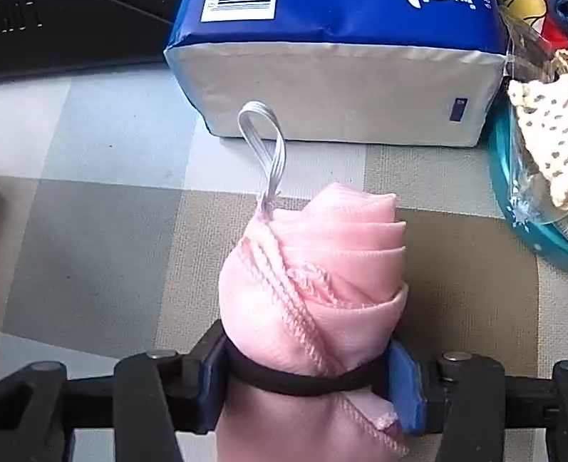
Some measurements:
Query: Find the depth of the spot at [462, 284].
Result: 16.4 centimetres
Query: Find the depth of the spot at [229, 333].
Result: 11.4 centimetres
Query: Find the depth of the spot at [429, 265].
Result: 16.7 centimetres
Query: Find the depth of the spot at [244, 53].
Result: 13.9 centimetres
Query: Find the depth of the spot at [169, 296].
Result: 17.1 centimetres
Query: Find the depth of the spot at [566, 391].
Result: 7.6 centimetres
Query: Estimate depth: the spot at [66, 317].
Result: 17.2 centimetres
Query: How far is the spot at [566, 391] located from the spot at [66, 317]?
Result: 15.5 centimetres
